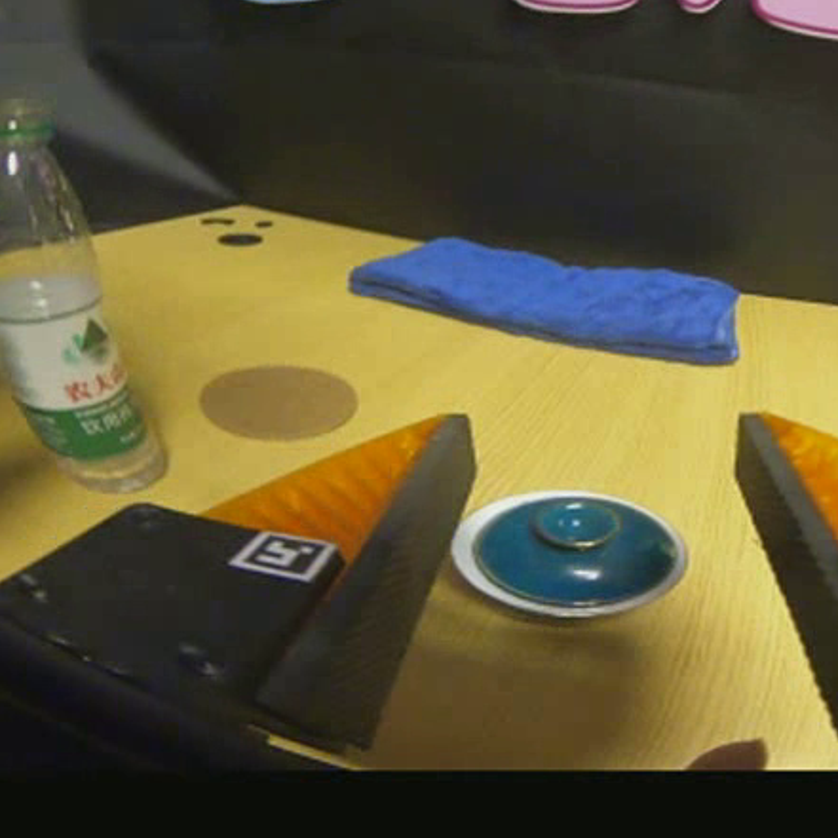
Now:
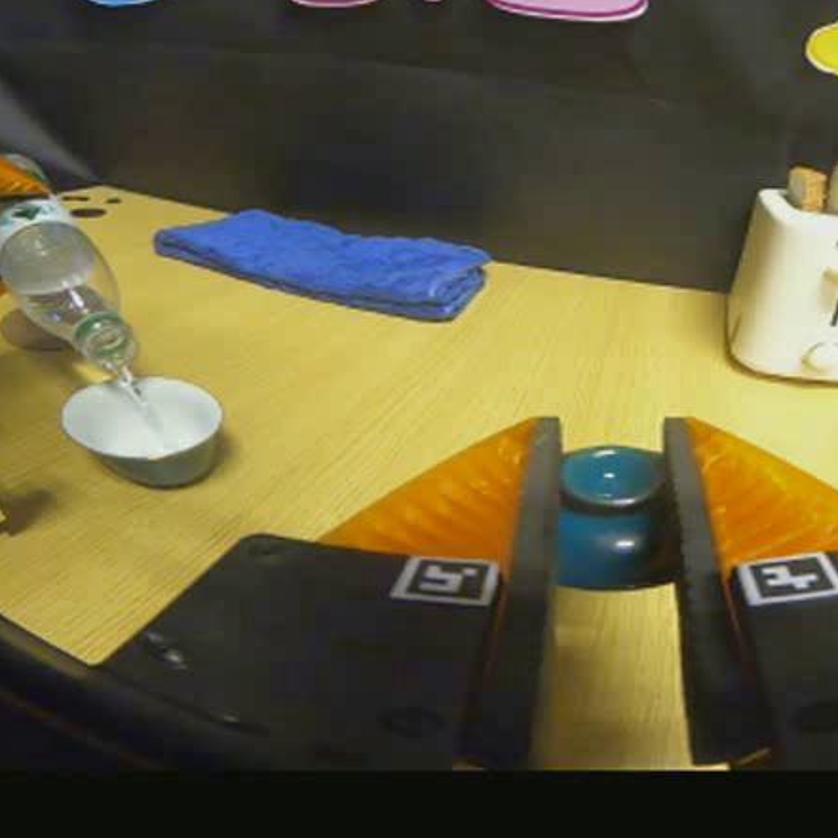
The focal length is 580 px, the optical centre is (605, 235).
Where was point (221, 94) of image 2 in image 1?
[397, 110]
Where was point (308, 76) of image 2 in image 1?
[522, 96]
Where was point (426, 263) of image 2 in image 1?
[683, 300]
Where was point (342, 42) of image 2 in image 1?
[576, 54]
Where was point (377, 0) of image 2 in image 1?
[627, 9]
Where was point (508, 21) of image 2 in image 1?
[777, 39]
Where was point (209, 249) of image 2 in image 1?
[430, 289]
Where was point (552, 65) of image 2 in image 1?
[813, 99]
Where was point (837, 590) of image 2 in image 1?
on the gripper
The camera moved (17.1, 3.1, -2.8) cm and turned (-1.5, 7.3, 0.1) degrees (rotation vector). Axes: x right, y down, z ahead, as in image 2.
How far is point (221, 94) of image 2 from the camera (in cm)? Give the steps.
In image 1: (397, 110)
Lens distortion: too large to triangulate
Depth by eye ≈ 53.3 cm
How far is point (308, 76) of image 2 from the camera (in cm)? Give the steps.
In image 1: (522, 96)
Lens distortion: too large to triangulate
Depth by eye ≈ 52.4 cm
